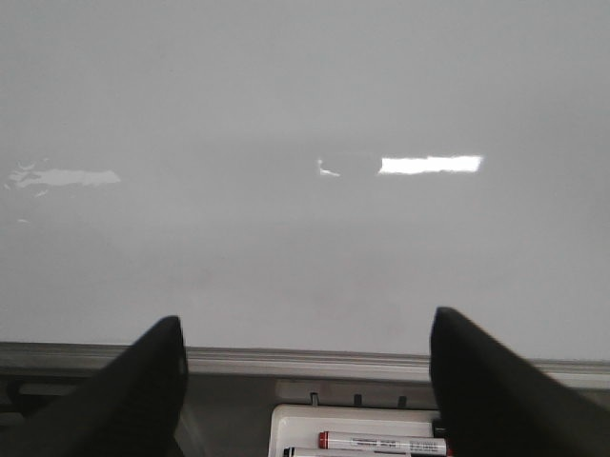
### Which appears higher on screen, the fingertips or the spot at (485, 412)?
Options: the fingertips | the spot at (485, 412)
the fingertips

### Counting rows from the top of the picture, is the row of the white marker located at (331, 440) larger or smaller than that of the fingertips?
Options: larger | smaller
larger

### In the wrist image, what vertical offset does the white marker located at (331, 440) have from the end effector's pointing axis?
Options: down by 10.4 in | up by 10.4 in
down by 10.4 in

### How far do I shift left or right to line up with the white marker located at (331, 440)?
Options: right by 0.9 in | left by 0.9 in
right by 0.9 in

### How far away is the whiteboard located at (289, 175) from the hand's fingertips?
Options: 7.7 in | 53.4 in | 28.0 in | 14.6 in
7.7 in

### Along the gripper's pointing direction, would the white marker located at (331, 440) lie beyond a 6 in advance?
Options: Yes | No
Yes

